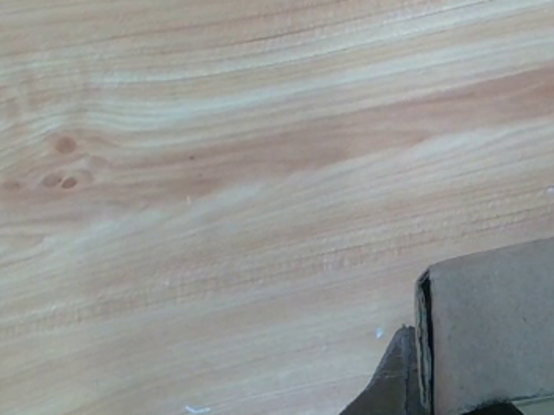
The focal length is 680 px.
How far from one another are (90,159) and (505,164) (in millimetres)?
117

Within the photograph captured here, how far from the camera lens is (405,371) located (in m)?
0.113

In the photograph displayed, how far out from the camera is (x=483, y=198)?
0.585 feet

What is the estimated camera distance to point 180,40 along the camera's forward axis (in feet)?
0.702

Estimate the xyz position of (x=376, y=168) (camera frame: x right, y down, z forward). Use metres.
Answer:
(0.028, -0.011, 0.188)

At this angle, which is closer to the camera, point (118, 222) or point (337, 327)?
point (337, 327)

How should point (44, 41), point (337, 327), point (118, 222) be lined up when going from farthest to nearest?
point (44, 41)
point (118, 222)
point (337, 327)

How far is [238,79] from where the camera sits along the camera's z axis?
206 millimetres

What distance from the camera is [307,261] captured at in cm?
18.7

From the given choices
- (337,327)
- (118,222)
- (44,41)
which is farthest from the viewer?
(44,41)

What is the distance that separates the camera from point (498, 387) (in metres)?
0.084

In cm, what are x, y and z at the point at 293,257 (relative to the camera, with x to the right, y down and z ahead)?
(0.5, 1.4, 18.9)

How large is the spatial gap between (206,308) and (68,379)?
0.042m

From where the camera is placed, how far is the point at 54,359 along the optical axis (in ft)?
0.654

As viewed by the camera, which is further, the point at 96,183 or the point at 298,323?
the point at 96,183

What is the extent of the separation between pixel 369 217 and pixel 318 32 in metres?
0.057

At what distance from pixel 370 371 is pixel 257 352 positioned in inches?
1.21

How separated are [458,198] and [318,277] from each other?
0.143 ft

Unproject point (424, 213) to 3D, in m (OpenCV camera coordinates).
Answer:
(0.040, 0.001, 0.182)

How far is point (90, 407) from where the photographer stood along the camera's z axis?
0.193 m

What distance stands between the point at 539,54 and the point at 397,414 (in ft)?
0.424

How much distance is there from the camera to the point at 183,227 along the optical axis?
0.199 metres

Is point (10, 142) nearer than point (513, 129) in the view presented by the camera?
No
